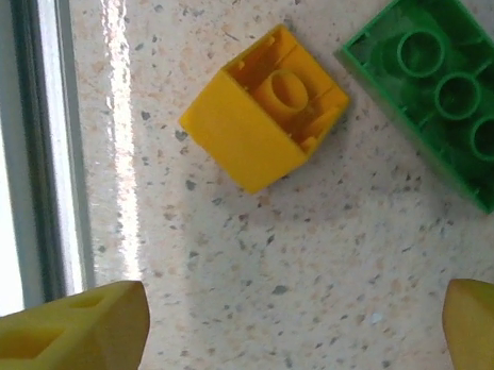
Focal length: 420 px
What is the depth gap between the gripper fingertips and the green brick @ <457, 89>, along the approach direction only? Report lengths in meters. Digits only.
Answer:
0.046
Checking alignment with the metal rail @ <11, 100>: does the arm go left or right?
Answer:
left
how far do my fingers have to go to hit the yellow brick @ <265, 106>, each way
Report lengths in meters.
Answer:
0.008 to the left, 0.032 up, 0.037 forward
Work out how much the end effector should move sideways and vertically to point at the green brick @ <457, 89>. Report lengths in meters.
Answer:
0.047 to the right, 0.034 up
Give the up/down error between the gripper's forward axis and the metal rail @ <11, 100>, measured in the wrist camera view. Report lengths in meters.
Answer:
0.027 up
Find the distance between the metal rail @ <11, 100> and the camera. Report lengths in meters. Digits only.
Answer:
0.132
